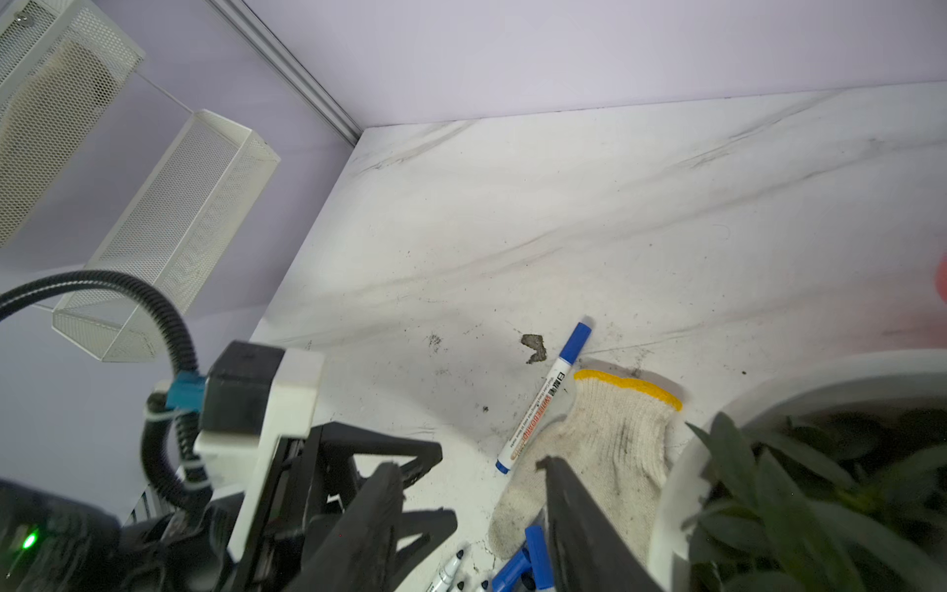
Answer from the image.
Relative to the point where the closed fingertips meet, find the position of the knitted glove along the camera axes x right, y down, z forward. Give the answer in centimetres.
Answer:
(10.8, 5.6, 15.6)
